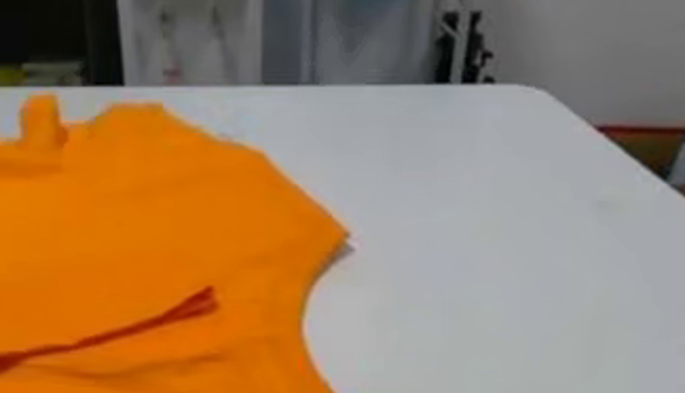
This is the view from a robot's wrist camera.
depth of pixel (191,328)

Roughly 0.281 m from the viewpoint.

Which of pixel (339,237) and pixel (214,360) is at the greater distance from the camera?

That would be pixel (339,237).

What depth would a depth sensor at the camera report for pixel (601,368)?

Roughly 0.285 m.

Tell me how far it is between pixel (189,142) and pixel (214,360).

Best guess: 0.242 m.

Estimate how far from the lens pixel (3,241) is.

It's about 0.340 m away.

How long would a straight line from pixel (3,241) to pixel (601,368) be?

It's about 0.287 m.

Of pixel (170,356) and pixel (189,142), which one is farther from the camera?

Pixel (189,142) is farther.

